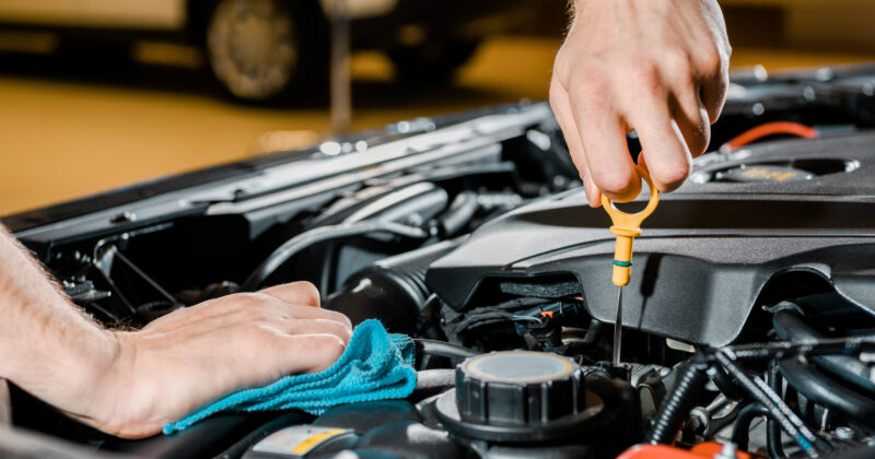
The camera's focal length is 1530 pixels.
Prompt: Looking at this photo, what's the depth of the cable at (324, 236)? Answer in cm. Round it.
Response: 115 cm.

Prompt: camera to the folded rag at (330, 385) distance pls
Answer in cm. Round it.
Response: 86 cm.

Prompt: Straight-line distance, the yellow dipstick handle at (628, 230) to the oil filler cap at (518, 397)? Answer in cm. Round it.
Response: 15 cm.

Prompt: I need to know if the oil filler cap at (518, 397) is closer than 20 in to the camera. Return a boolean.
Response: False

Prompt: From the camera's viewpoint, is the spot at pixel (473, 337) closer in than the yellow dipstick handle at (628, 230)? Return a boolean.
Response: False

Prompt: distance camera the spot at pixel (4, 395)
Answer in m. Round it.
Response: 0.81 m.

